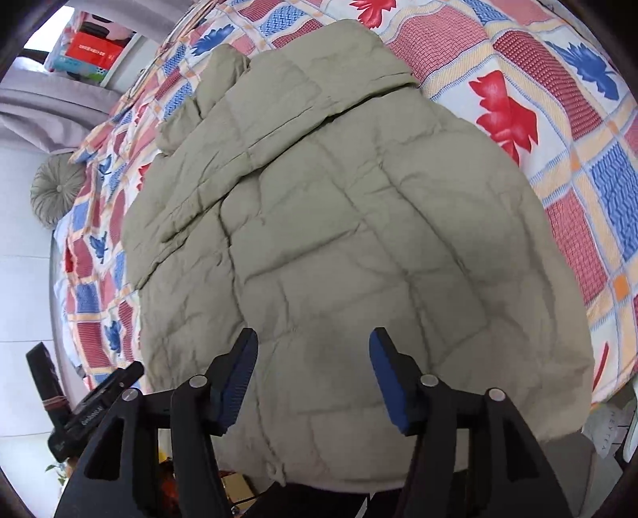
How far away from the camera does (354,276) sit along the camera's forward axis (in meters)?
0.180

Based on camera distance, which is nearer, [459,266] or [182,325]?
[459,266]

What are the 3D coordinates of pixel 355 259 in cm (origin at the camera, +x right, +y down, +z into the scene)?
(3.2, -1.0, 18.2)

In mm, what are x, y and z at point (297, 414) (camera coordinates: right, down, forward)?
(-12, 115, 177)

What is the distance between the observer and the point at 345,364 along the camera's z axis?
0.169 metres

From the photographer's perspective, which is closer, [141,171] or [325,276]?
[325,276]

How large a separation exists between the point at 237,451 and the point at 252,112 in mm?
386

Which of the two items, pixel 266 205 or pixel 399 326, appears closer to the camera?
pixel 399 326

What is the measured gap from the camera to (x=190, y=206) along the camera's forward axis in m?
0.288

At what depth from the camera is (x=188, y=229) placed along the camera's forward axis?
0.300 m

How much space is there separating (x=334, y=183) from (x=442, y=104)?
137mm

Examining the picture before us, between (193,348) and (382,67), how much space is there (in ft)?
1.201

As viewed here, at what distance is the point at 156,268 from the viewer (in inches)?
13.25

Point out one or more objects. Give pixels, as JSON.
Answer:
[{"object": "round grey cushion", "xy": [55, 189]}]

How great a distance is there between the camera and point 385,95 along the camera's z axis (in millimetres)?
171

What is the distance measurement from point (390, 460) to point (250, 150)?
311 millimetres

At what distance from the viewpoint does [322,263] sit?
0.194m

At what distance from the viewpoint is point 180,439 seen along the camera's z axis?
47 mm
